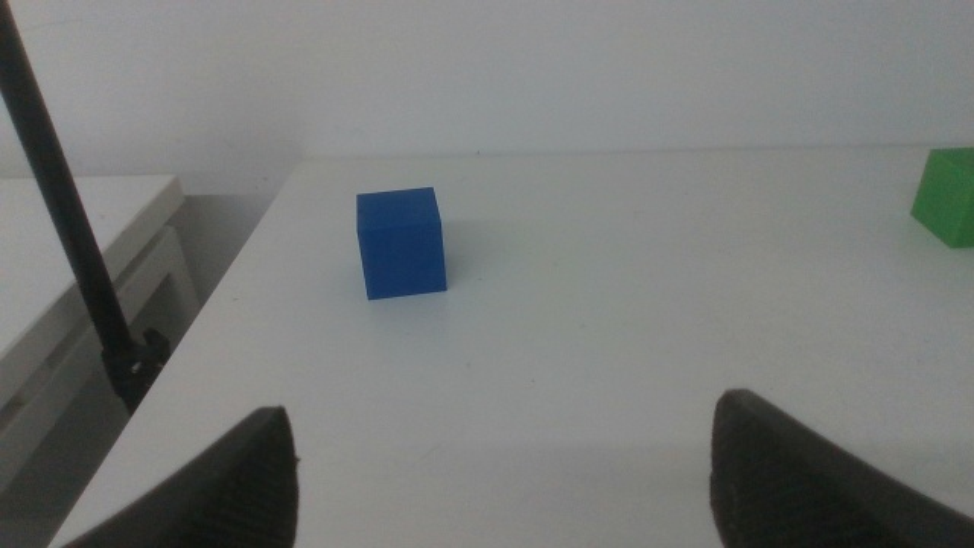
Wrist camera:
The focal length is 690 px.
Given the gripper's current pointing direction, how far ahead of the fingertips is the thin dark pole? Tell me briefly.
The axial distance from the jaws to the thin dark pole is 12.8 inches.

Is the thin dark pole positioned to the left or right of the gripper in this frame? Tell me briefly.
Compared with the jaws, the thin dark pole is off to the left.

